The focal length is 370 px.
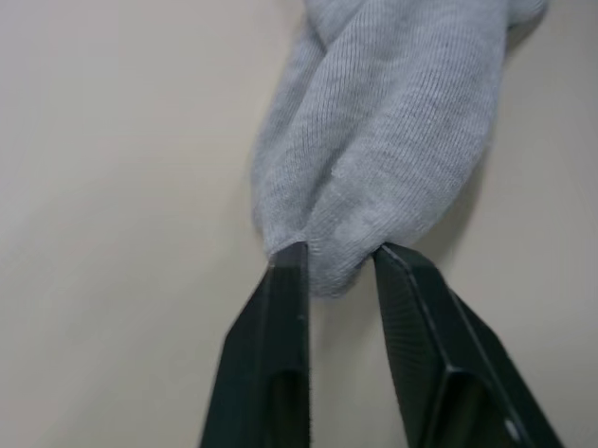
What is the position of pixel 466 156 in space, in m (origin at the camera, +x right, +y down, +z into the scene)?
(0.045, -0.018, 0.100)

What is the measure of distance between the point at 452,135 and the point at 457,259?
1.58 inches

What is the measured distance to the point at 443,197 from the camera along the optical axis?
0.322 feet

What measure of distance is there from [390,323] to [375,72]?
0.233 ft

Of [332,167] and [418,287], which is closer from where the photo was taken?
[418,287]

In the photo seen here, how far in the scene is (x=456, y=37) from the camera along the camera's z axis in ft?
0.34

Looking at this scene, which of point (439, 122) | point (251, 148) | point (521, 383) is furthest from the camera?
point (251, 148)

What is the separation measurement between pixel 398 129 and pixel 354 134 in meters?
0.01

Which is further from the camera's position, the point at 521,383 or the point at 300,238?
the point at 300,238

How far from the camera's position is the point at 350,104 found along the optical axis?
0.347ft

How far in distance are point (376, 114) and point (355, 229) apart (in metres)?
0.04

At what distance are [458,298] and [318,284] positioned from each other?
36 millimetres

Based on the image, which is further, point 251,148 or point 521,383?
point 251,148

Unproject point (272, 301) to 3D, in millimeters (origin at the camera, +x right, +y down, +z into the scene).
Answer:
(-5, 14, 69)

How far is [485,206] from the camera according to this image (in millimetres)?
121

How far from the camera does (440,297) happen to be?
68 mm

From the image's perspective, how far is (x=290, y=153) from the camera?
0.11m

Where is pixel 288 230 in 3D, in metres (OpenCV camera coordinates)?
(-0.003, 0.002, 0.102)

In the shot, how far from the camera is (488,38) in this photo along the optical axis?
0.348ft

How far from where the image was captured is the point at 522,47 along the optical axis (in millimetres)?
142

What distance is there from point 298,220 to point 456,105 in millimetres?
53

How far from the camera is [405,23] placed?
0.11 metres

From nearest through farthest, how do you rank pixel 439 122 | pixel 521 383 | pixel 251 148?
pixel 521 383 < pixel 439 122 < pixel 251 148
